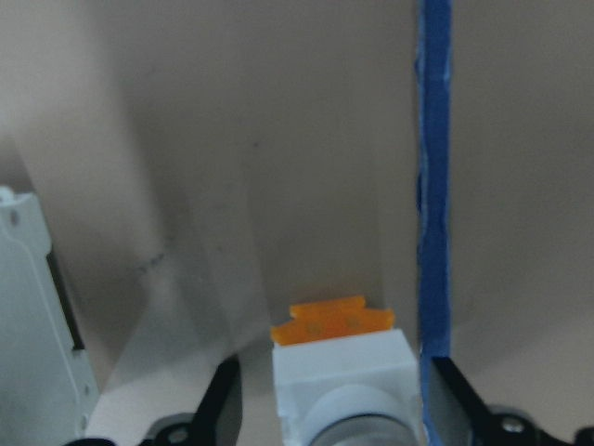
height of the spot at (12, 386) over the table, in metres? It's 0.034 m up.
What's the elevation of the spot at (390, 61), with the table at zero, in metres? Its height is 0.000 m.
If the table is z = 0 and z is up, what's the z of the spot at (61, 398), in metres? It's 0.019 m up.
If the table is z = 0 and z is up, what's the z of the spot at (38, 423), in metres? It's 0.031 m up.
